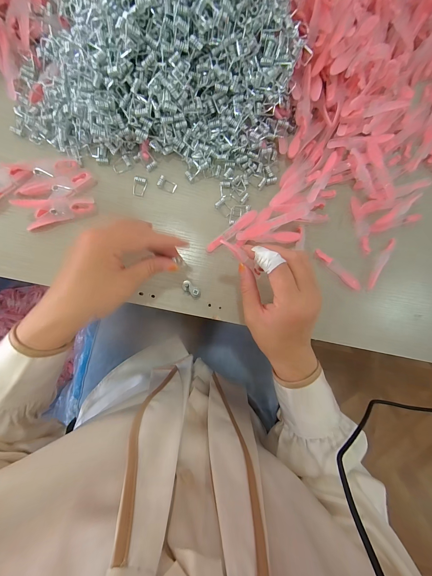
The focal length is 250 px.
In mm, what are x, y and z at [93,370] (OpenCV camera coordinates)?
(-226, 153, 455)

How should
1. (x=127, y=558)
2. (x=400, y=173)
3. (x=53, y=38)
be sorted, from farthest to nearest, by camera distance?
(x=400, y=173) > (x=53, y=38) > (x=127, y=558)

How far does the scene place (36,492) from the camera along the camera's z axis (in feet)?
0.571

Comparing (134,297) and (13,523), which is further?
(134,297)

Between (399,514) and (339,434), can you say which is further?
(399,514)

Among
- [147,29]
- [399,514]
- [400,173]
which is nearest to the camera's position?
[147,29]

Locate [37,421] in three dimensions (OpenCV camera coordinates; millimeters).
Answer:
(-207, 154, 284)

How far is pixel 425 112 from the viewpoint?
35.6 centimetres

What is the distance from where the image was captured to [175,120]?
28.2 centimetres

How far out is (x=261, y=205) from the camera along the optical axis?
12.45 inches

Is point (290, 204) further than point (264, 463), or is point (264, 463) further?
point (290, 204)

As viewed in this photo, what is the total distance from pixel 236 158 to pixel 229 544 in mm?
369

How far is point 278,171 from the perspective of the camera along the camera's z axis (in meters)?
0.326

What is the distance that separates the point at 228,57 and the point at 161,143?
115mm

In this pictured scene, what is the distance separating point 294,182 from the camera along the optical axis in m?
0.320

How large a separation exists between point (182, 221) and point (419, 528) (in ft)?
5.386

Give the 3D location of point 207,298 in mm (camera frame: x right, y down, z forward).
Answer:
(-10, 14, 303)

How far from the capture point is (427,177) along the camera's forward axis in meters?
0.332

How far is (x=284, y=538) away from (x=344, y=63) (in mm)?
472

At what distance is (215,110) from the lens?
11.65 inches

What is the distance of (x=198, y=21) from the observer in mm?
246

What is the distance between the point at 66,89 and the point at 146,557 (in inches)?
16.87

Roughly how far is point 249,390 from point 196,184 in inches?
14.46
